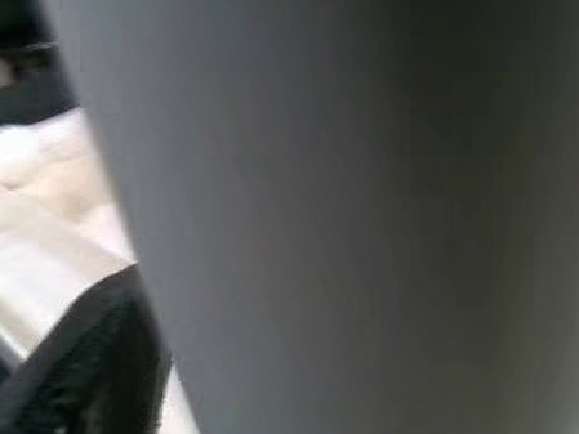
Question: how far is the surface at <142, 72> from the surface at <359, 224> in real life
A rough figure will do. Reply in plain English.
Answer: Straight-line distance, the surface at <359, 224> to the surface at <142, 72>: 1 in.

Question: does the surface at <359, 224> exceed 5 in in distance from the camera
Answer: no

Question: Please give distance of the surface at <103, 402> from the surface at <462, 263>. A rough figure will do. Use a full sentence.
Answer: The surface at <462, 263> lies at a distance from the surface at <103, 402> of about 2 in.

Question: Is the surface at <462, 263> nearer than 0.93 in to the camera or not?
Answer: no

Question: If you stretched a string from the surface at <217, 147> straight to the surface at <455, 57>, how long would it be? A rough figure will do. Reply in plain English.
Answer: Straight-line distance, the surface at <217, 147> to the surface at <455, 57>: 1 in.

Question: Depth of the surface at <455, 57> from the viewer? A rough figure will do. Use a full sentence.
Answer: The surface at <455, 57> lies at roughly 2 in from the camera.

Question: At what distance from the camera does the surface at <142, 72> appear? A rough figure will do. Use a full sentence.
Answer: The distance between the lens and the surface at <142, 72> is 2 in.

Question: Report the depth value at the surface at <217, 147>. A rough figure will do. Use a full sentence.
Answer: From the viewpoint of this photo, the surface at <217, 147> is 2 in away.

